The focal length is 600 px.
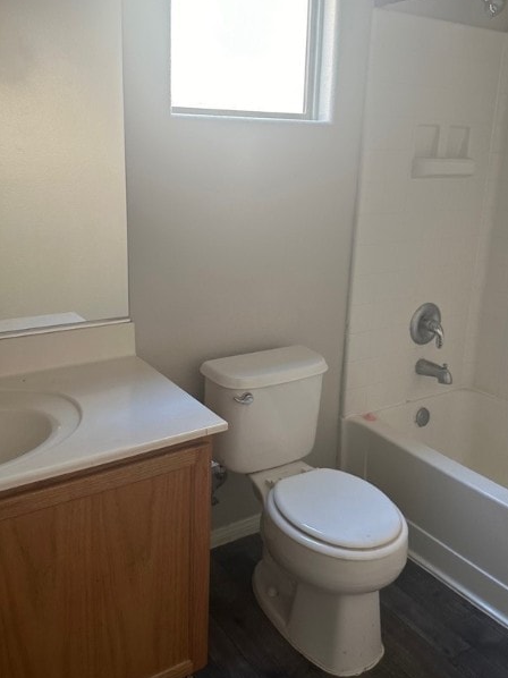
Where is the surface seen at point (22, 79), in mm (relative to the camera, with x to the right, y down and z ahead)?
(-588, -657, 1468)

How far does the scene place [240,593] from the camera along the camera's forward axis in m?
2.07

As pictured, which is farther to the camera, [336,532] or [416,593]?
[416,593]

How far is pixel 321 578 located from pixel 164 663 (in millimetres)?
453

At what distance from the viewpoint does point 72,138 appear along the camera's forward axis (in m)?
1.58

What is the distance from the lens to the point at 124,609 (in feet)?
4.72

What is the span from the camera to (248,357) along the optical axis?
6.53 feet

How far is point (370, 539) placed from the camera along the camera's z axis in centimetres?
162

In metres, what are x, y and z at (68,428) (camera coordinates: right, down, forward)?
(-0.43, 0.20, 1.38)

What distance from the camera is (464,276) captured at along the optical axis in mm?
2605

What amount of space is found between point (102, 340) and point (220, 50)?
1.01m

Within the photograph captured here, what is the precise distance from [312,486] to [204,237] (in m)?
0.83

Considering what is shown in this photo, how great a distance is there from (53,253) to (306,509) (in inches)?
39.8

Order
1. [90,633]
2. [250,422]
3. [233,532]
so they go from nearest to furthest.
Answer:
[90,633] → [250,422] → [233,532]

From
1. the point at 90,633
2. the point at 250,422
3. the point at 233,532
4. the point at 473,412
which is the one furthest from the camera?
the point at 473,412

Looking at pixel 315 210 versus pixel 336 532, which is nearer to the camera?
pixel 336 532

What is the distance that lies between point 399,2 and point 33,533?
196 cm

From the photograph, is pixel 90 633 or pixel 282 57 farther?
pixel 282 57

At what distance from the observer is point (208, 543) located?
1.53 meters

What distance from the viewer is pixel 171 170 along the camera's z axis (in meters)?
1.76

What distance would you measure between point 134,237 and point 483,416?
1.78 metres

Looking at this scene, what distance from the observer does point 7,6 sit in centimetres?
141

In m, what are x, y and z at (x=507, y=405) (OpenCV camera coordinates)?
(1.08, 0.28, 2.61)
